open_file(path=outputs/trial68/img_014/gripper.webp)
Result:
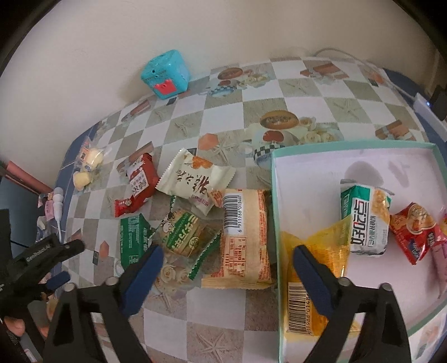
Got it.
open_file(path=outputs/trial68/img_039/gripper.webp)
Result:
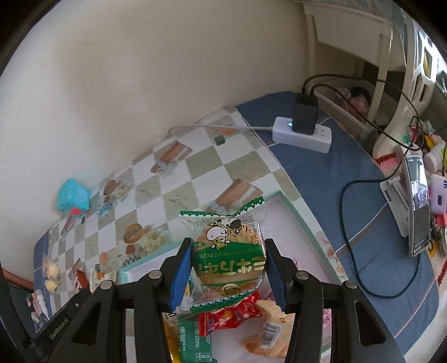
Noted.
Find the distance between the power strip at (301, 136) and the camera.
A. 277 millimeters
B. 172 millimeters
A
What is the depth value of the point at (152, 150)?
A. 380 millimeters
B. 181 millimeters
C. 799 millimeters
A
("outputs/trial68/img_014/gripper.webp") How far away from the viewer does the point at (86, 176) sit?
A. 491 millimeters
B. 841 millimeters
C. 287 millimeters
C
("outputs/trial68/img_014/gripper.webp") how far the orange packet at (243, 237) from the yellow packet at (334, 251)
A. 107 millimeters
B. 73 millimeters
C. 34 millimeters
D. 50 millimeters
B
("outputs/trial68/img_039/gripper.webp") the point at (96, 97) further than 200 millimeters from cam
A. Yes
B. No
A
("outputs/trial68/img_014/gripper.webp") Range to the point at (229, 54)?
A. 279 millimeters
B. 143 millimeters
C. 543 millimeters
A
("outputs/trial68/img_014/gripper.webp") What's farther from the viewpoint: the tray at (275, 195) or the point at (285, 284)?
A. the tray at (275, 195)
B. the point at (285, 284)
A
